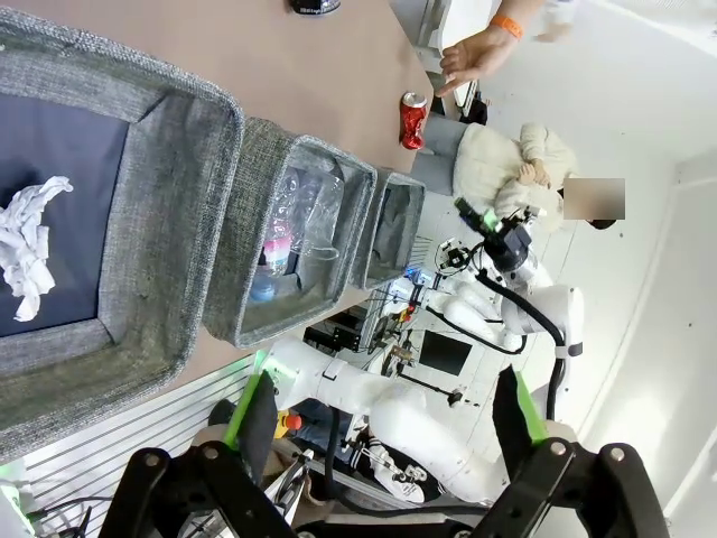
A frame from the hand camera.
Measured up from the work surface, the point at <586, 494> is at 0.318m.
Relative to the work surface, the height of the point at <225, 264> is 0.047m.
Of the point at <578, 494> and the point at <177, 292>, the point at <177, 292> is lower.
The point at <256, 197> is 0.065m above the work surface.
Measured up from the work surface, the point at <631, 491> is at 0.325m.
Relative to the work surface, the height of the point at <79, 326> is 0.000m.
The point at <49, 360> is 0.000m above the work surface.
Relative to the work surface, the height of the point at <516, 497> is 0.295m.
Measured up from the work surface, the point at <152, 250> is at 0.020m.
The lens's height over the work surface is 0.272m.
